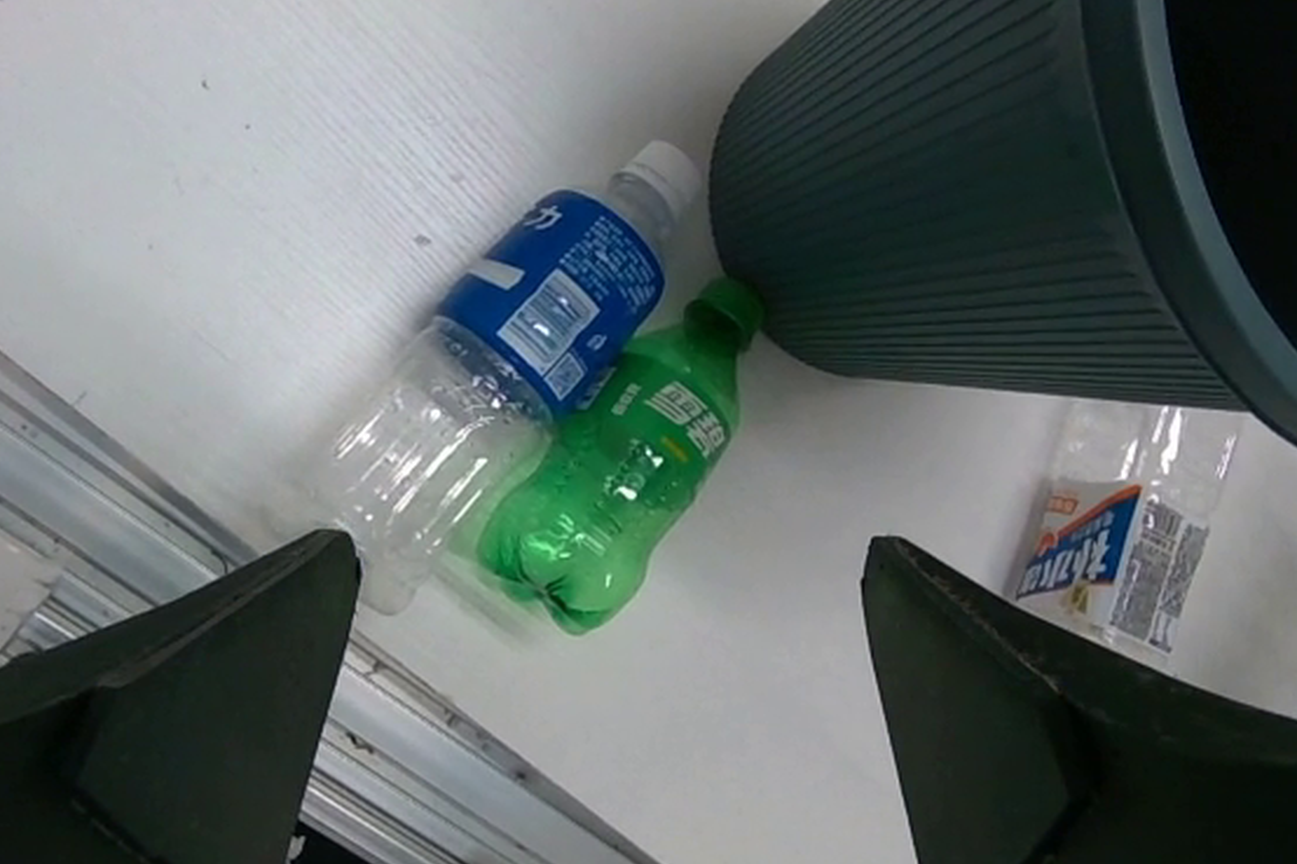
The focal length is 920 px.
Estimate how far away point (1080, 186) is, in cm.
20.6
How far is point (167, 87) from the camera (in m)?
0.330
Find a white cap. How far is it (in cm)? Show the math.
Position in the image: (663, 167)
Opposite edges: (639, 150), (694, 198)
Size in the image = √((694 − 639)² + (198 − 150)²) = 73 px
Actual size ≈ 2.8 cm
Depth = focal length × actual size ÷ size in the image = 920 × 2.8 ÷ 73 = 35.3 cm
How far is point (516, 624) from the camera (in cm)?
38.8
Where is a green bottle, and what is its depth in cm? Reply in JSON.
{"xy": [570, 542], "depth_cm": 33.4}
